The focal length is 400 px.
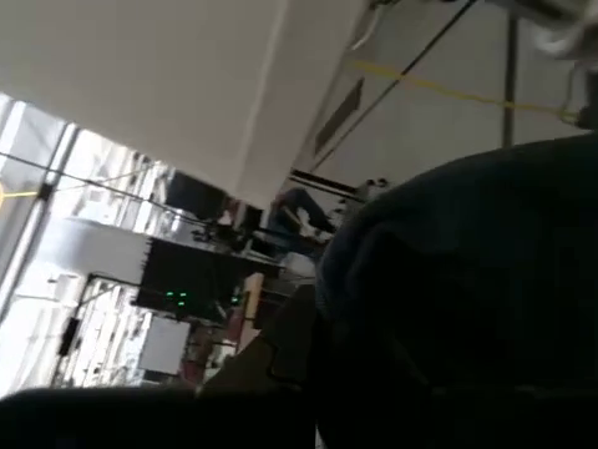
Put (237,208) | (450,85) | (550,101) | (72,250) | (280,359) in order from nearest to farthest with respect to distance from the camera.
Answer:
(280,359), (550,101), (450,85), (237,208), (72,250)

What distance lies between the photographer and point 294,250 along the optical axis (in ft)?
10.605

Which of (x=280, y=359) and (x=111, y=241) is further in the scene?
(x=111, y=241)

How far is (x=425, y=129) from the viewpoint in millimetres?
2639

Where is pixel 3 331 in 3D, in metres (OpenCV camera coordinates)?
(-2.401, 0.865, 3.226)

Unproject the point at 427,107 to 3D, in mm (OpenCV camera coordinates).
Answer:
(857, -773, 2681)

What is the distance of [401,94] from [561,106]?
1.607 m

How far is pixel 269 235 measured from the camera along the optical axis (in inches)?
124.76

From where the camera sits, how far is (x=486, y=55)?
2.237m

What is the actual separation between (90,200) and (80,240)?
0.376 metres

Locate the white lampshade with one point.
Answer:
(146, 75)

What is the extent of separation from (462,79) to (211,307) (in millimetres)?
2335

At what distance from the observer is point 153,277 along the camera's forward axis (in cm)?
315.0

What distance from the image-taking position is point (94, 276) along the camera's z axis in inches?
135.61

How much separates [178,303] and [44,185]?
1.624 meters

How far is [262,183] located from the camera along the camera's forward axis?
6.83 inches

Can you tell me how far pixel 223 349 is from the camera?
2498 mm

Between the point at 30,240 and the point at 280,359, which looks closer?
the point at 280,359
